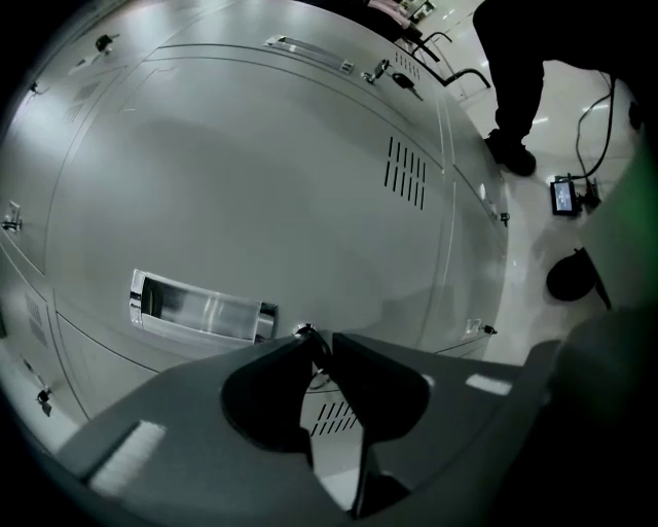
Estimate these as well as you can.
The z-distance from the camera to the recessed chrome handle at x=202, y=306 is 77 mm.
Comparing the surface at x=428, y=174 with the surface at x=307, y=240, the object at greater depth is the surface at x=428, y=174.
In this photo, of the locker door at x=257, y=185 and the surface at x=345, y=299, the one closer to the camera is the locker door at x=257, y=185.
